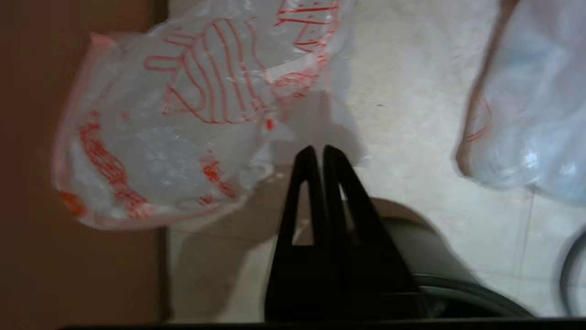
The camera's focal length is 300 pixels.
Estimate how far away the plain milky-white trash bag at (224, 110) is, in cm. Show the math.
True size: about 37.3 cm
Edge pixels: (62, 120), (343, 104)
Apparent size = sqrt((343 - 62)^2 + (120 - 104)^2) = 281 px
Depth = focal length * true size / apparent size = 300 * 37.3 / 281 = 39.8 cm
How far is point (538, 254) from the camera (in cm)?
47.3
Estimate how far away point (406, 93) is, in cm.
47.3
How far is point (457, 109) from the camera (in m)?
0.463
